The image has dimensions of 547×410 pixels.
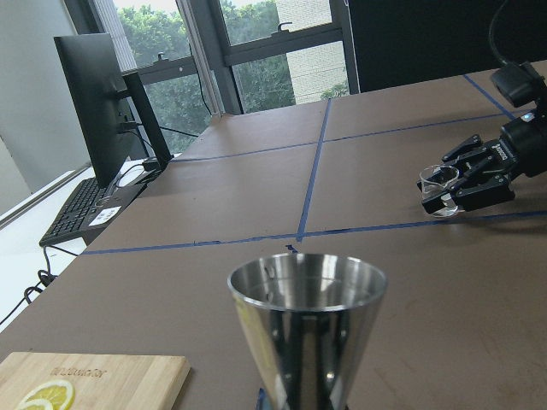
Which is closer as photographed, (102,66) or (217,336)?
(217,336)

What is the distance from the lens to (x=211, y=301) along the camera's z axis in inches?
19.89

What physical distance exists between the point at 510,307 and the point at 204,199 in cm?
56.3

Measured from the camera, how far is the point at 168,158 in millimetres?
1144

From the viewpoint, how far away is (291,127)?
3.603 feet

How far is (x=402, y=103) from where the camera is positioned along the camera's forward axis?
1061 millimetres

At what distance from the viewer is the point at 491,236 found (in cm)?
49.5

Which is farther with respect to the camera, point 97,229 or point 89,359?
point 97,229

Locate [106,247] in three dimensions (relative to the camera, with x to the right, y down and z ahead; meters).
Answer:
(-0.298, 0.071, 0.706)

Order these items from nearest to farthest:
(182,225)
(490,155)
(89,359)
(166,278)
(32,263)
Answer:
(89,359) < (490,155) < (166,278) < (182,225) < (32,263)

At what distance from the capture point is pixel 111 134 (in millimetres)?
982

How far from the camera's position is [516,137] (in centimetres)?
48.2

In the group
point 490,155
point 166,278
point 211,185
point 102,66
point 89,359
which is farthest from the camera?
point 102,66

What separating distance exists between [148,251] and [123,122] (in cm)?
57.8

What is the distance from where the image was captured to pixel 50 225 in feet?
3.569

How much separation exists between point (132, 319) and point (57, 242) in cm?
62.6

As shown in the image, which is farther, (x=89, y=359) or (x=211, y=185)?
(x=211, y=185)

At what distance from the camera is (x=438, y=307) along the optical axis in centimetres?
41.4

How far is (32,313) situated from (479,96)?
3.380ft

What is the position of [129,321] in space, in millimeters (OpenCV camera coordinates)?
(-184, 146, 507)

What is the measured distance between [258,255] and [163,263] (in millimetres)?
154

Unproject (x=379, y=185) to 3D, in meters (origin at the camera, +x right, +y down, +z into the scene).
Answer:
(0.182, -0.037, 0.683)

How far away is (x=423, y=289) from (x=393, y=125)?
57.6 centimetres
